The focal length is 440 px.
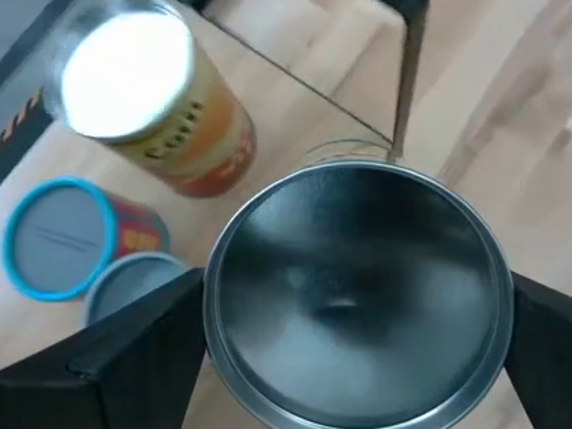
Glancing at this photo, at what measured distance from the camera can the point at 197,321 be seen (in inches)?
3.73

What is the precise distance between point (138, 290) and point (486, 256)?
17.1cm

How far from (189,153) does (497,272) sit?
157 millimetres

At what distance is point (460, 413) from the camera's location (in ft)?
0.295

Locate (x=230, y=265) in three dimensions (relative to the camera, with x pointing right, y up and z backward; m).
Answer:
(-0.012, -0.012, -0.101)

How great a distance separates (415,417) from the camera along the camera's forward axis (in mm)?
94

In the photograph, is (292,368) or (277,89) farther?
(277,89)

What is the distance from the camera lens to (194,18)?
0.303m

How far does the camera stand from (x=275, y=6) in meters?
0.345

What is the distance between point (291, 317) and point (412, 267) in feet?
0.098

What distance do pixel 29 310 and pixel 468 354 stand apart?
27.8 cm

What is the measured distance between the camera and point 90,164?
0.296 m

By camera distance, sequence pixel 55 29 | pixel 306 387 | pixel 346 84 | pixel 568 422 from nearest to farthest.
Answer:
pixel 568 422 < pixel 306 387 < pixel 346 84 < pixel 55 29

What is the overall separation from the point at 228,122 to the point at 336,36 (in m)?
0.152

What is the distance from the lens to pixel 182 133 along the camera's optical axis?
19.7cm

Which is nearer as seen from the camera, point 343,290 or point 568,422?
point 568,422

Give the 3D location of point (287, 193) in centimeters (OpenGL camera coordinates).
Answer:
(0.0, 0.5, -9.9)

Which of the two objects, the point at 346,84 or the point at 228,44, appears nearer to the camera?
the point at 228,44

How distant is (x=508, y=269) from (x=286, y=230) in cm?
4.9

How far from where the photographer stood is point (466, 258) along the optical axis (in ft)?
0.309

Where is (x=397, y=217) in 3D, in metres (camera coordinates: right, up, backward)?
(0.025, -0.001, -0.096)

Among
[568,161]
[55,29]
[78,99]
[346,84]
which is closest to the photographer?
[78,99]

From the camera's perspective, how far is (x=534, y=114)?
0.950ft
